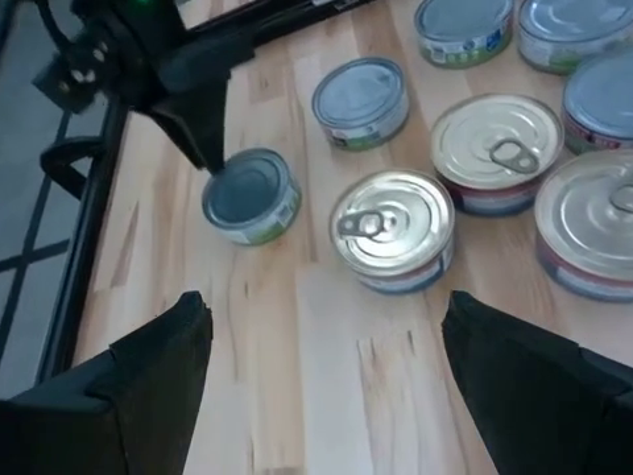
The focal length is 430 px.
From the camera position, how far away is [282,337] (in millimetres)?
328

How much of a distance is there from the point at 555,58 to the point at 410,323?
246 millimetres

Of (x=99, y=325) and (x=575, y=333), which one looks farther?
(x=99, y=325)

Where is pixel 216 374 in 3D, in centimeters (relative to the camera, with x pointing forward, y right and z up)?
(33.0, -7.9, -10.7)

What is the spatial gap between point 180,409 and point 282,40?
0.526m

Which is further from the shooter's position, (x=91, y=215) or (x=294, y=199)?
(x=91, y=215)

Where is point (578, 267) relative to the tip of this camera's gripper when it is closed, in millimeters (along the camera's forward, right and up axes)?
(140, 145, 3)

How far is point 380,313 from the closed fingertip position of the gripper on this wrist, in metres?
0.211

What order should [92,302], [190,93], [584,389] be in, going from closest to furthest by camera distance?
[584,389], [190,93], [92,302]

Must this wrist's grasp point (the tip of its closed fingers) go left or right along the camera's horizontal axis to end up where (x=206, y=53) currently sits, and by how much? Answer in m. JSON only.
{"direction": "left", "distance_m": 0.070}

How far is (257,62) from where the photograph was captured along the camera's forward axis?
1.708ft

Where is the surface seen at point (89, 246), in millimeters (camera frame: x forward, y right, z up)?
(443, -246, -9)

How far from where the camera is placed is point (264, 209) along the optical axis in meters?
0.357

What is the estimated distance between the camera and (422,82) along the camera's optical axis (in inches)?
16.29

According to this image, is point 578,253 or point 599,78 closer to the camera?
point 578,253

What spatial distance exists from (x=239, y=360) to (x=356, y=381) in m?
0.095

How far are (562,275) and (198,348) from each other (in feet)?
0.835

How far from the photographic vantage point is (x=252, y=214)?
357mm

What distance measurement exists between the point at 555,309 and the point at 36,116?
3.150 meters

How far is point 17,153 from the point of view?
2.441 metres

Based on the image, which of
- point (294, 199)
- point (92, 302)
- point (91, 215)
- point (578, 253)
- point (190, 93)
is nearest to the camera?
point (578, 253)

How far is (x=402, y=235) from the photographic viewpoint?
0.292 metres

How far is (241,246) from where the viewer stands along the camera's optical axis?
0.386 metres

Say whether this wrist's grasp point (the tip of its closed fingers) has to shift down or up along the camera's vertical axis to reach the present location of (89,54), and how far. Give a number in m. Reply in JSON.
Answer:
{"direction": "up", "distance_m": 0.138}

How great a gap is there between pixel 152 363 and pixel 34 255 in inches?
87.51

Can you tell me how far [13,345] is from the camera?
1640mm

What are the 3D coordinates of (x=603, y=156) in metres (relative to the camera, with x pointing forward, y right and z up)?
(0.272, 0.175, 0.050)
